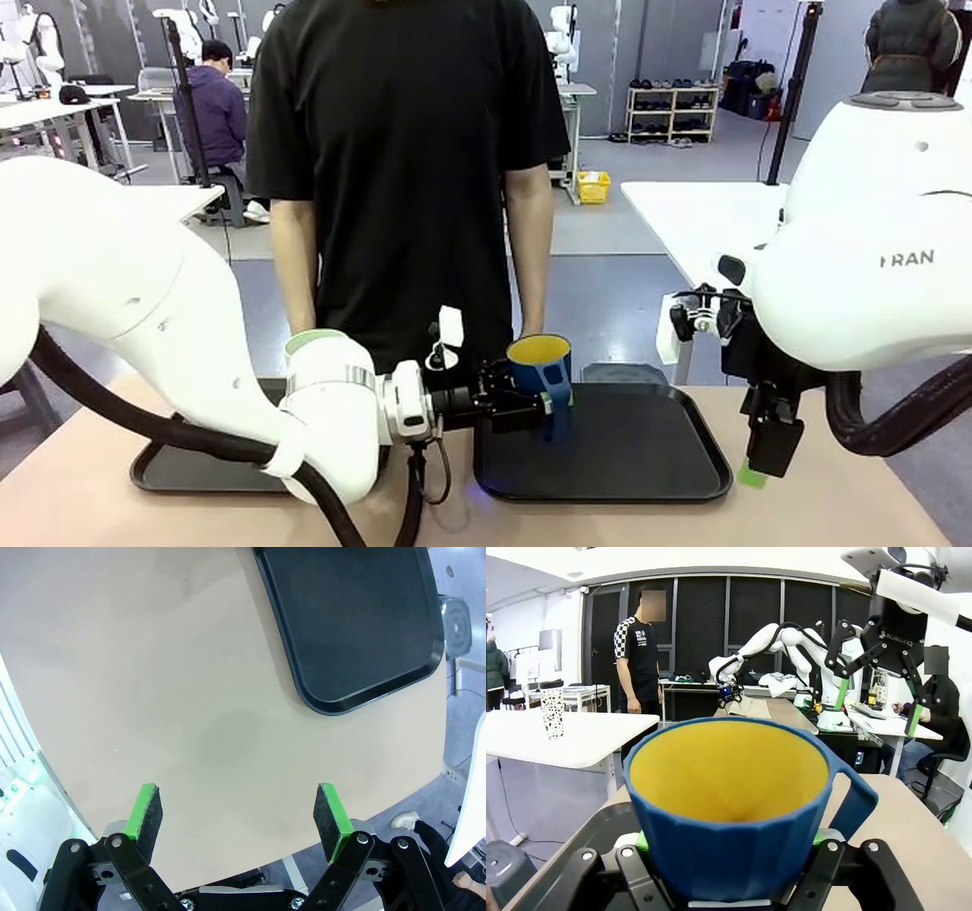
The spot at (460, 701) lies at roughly 149 cm from the camera.
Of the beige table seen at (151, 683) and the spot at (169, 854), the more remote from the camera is the spot at (169, 854).
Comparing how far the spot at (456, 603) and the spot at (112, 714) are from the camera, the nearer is the spot at (112, 714).
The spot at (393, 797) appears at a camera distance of 43 cm.
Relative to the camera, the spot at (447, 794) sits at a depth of 186 cm.
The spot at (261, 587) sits 27 cm from the camera.
